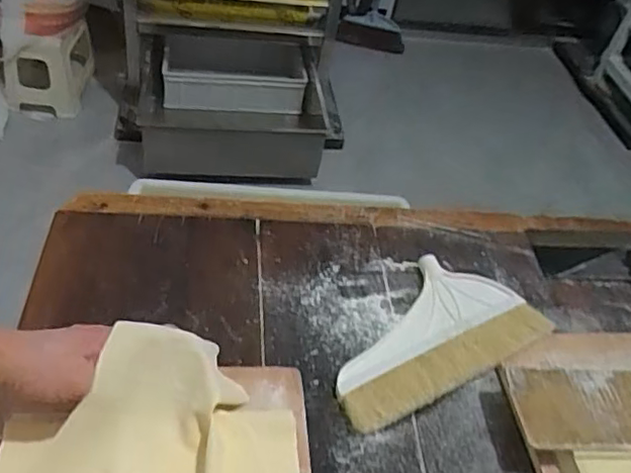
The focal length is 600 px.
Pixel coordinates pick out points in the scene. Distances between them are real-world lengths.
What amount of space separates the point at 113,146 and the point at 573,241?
1575 millimetres

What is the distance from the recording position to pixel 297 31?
2070 millimetres

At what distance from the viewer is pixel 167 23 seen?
194.6 centimetres

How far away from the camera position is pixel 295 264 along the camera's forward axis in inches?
30.67

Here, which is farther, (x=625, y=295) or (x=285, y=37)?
(x=285, y=37)

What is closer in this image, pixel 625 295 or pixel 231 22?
pixel 625 295

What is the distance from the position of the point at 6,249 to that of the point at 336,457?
154.8cm

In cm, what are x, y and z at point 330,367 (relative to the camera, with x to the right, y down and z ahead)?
(1.5, 14.5, 67.7)

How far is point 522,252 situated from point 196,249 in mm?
457

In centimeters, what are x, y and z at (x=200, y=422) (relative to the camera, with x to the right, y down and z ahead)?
(-10.6, 17.0, 55.1)

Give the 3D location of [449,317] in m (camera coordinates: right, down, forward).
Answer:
(0.158, 0.096, 0.731)

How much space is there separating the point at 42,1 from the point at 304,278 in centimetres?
161.4

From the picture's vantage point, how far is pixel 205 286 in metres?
0.743

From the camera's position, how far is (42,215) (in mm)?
1839

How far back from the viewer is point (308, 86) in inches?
86.06

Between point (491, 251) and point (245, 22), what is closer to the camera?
point (491, 251)

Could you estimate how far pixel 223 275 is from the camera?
75.3 centimetres

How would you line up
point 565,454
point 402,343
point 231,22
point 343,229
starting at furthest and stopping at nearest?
point 231,22
point 343,229
point 402,343
point 565,454

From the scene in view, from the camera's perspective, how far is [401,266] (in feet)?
2.642

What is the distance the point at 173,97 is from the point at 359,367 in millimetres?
1741

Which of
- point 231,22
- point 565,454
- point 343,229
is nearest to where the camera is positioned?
point 565,454

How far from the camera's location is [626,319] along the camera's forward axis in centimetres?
81.9

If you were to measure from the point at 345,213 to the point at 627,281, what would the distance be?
15.76 inches
